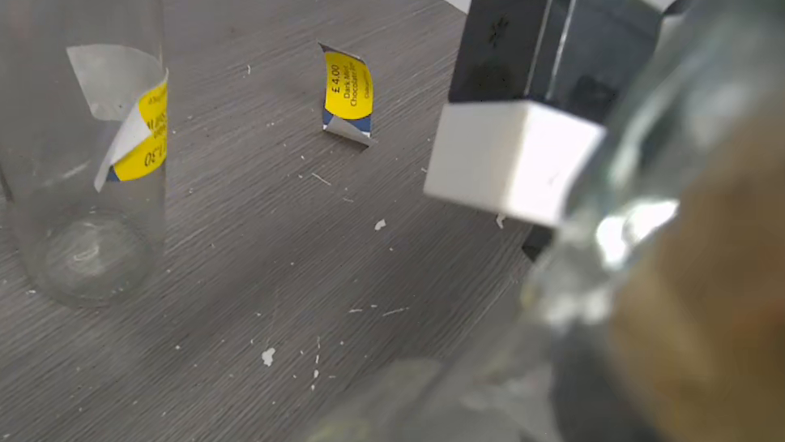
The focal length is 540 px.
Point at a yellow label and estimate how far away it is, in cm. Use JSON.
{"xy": [147, 157], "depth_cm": 24.6}
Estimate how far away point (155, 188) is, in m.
0.267
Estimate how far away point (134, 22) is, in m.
0.209
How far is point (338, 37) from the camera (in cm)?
55.9
